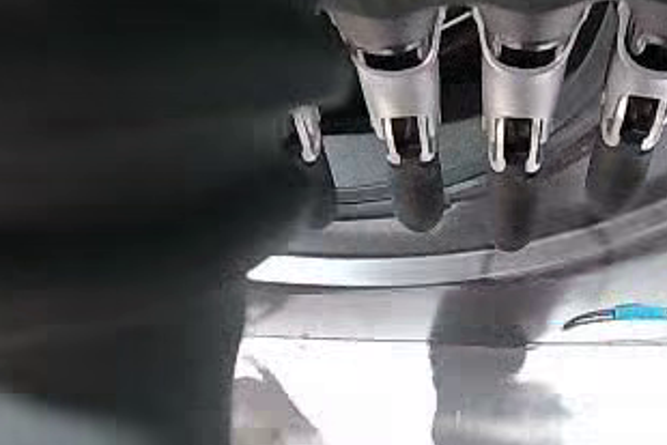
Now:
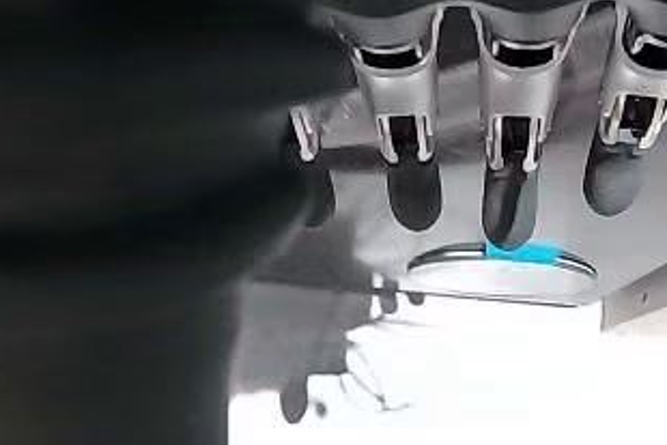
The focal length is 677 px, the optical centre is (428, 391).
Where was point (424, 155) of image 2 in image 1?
on the gripper
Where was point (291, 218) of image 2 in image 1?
on the gripper
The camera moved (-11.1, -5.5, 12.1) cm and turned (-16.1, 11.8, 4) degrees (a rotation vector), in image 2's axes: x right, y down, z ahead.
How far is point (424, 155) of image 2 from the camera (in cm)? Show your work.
In image 1: it moves with the camera, so can't triangulate
Depth by eye ≈ 15.6 cm
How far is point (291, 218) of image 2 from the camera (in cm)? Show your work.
In image 1: it moves with the camera, so can't triangulate
Depth by eye ≈ 6.6 cm
